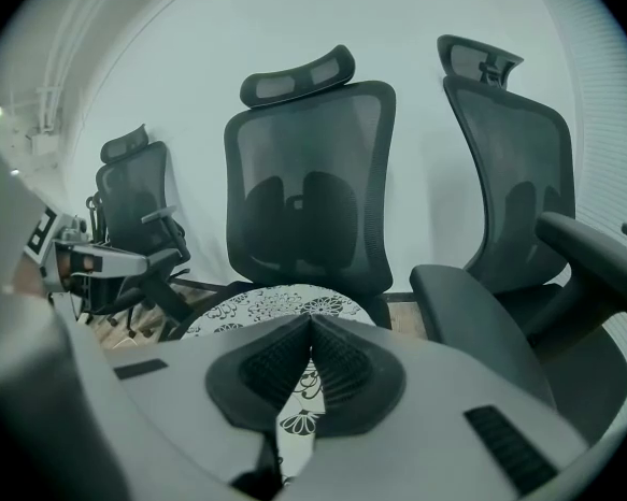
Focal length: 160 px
> Which of the spot at (382,230) or the spot at (421,227) is the shorter distance from the camera? Tell me briefly.
Should be the spot at (382,230).
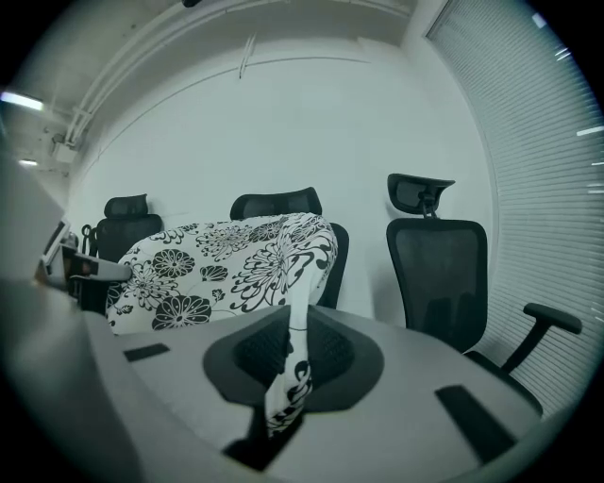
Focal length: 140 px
> Which of the spot at (189,140) or the spot at (252,331) is the shorter distance from the camera? Tell me briefly.
Should be the spot at (252,331).
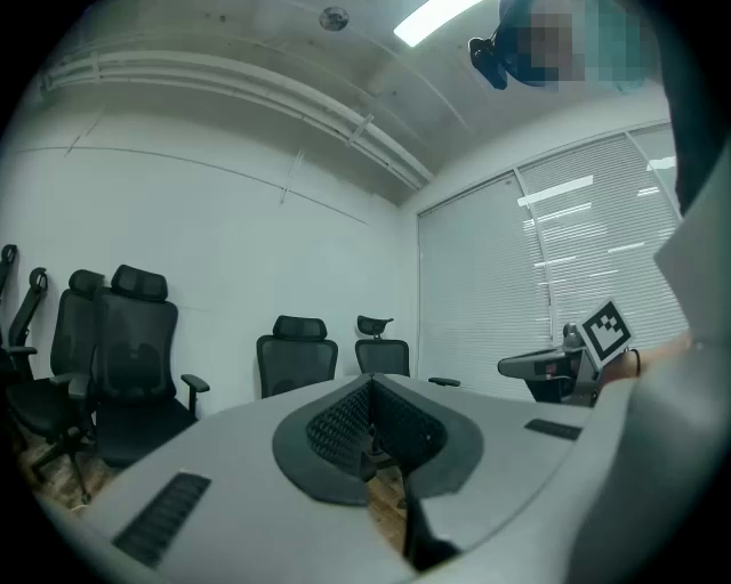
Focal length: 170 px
> Which of the spot at (496,288) or the spot at (241,361) is the shorter distance from the camera? Tell me briefly.
Should be the spot at (241,361).
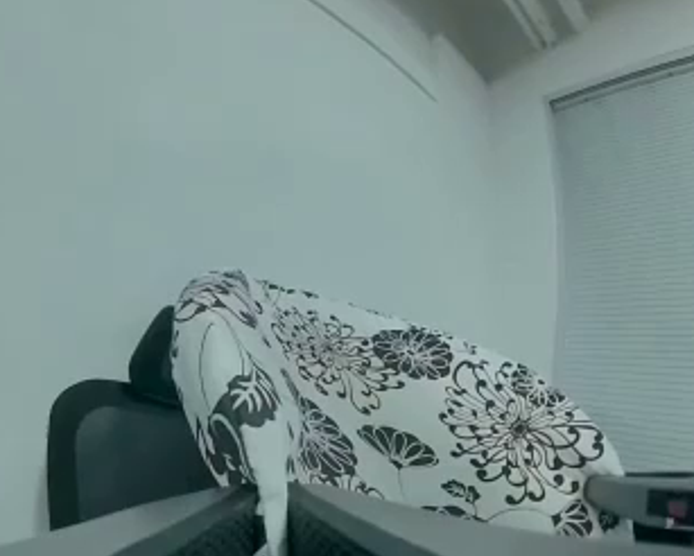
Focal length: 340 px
> Which of the spot at (272,527) or the spot at (82,548) is the shorter distance from the camera? Tell me briefly.
Should be the spot at (82,548).
